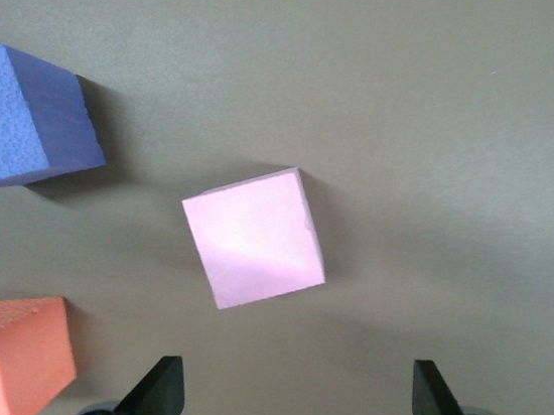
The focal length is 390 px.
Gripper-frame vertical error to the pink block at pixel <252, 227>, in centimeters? up: 6.1
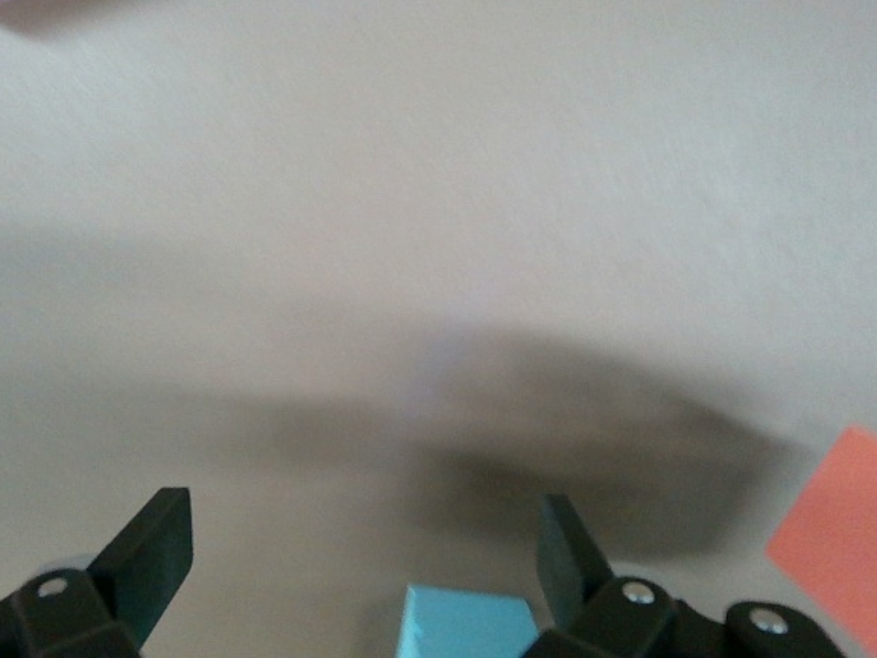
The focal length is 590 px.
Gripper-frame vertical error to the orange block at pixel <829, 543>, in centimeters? down: 4.2
